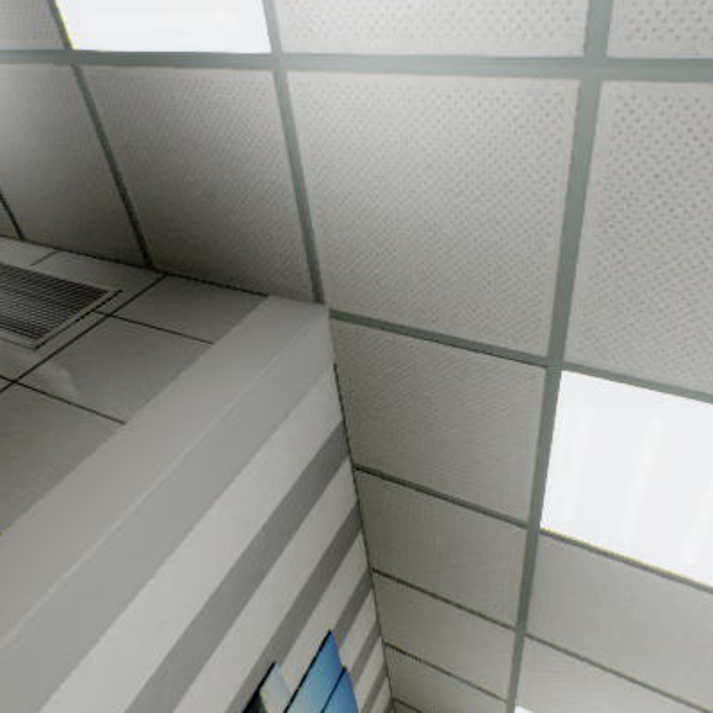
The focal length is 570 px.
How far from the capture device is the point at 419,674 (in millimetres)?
4388

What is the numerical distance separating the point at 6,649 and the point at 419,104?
6.04 feet

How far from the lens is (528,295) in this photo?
1.93m

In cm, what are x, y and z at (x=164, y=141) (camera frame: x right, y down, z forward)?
(-77, -88, 233)

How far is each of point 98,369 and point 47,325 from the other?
499 millimetres

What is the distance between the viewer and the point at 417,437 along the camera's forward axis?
106 inches

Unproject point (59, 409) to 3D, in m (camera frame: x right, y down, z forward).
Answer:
(-1.09, 0.19, 2.17)

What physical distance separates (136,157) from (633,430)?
2.30m

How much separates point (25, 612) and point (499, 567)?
2.23 metres

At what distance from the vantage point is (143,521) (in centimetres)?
179

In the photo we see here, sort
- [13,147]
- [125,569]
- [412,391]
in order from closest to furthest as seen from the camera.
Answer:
[125,569] < [412,391] < [13,147]

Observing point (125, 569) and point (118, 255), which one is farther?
point (118, 255)

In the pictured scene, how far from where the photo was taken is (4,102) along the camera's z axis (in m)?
2.68

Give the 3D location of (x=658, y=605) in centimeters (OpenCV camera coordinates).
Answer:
(138, 112, 257)

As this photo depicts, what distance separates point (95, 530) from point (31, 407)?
759 mm

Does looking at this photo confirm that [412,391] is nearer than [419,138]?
No

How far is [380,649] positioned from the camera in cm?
442

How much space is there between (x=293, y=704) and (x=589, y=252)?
9.17 feet

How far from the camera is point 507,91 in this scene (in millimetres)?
1560

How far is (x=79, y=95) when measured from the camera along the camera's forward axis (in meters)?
2.41

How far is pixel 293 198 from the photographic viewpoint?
2179mm

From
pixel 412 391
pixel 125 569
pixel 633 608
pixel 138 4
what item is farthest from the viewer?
pixel 633 608

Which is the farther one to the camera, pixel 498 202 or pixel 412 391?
pixel 412 391
